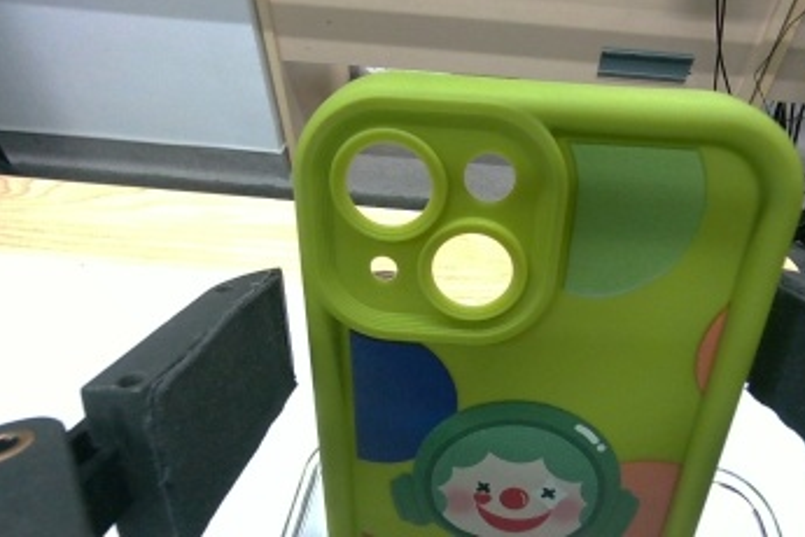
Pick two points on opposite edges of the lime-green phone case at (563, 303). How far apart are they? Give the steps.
Real size ≈ 7.3 cm
Edges: (306, 303), (771, 303)
Size in the image = 771 - 306 = 465 px
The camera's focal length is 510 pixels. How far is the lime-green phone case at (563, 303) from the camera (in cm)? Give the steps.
Depth = focal length × real size / size in the image = 510 × 7.3 / 465 = 8.0 cm
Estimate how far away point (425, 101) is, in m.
0.068
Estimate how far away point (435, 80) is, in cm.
7.1
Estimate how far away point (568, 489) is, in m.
0.100
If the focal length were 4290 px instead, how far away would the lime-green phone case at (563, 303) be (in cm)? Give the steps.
Depth = focal length × real size / size in the image = 4290 × 7.3 / 465 = 67.3 cm
